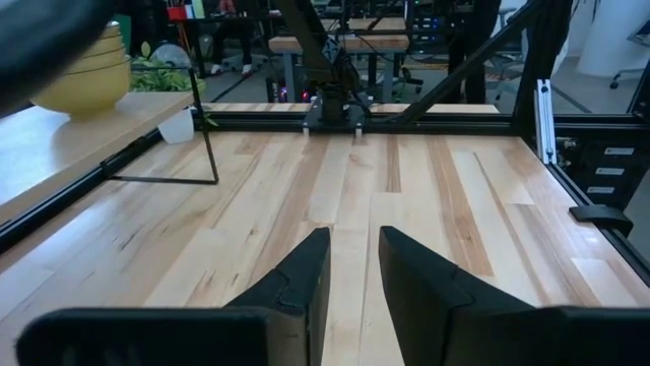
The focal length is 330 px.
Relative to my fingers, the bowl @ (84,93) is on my left.
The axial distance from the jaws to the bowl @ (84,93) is 11 inches.
